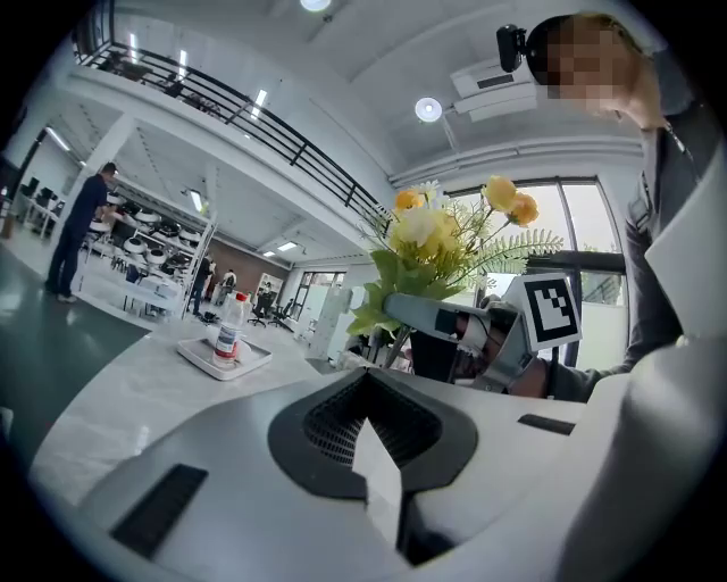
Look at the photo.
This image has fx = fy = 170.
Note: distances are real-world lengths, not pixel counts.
line length point (437,229) to point (379,174):
15.6 ft
depth to point (266,276):
18.2 ft
greater camera distance (point (307,267), point (437,229)):
Point (307,267)
distant one of point (379,174), point (304,415):
Point (379,174)
sensor-to-point (245,344) distance:
1.6 ft
point (343,310) depth (from camera):
12.2 ft
